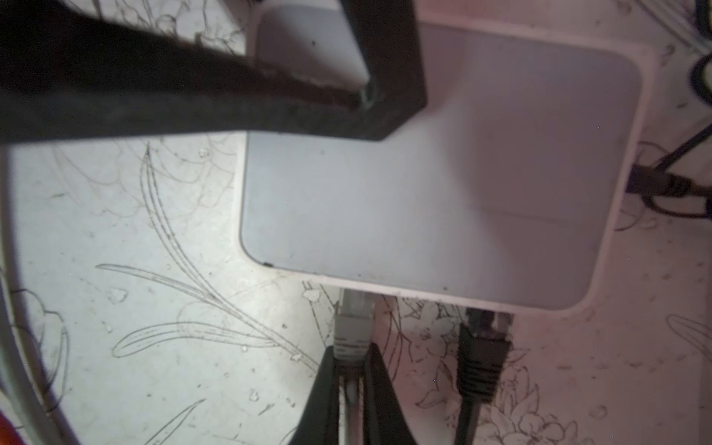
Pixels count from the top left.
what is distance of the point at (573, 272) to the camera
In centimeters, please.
7.0
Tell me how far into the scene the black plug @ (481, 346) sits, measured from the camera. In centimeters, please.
8.2
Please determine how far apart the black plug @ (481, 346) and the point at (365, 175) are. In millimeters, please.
66
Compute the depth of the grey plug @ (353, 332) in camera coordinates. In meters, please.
0.082
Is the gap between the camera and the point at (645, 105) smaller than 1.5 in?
No.
